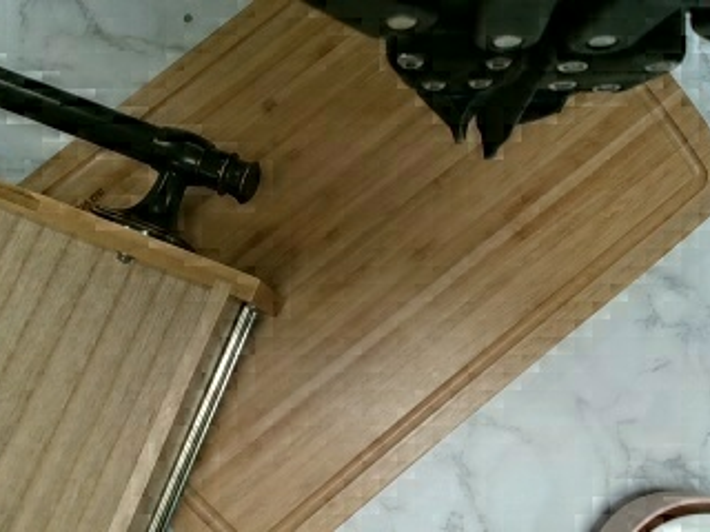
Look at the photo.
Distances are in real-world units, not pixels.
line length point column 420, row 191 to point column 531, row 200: 7.1 cm
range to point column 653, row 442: 42.4 cm
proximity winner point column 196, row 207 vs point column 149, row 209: Point column 149, row 209
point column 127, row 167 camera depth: 44.3 cm
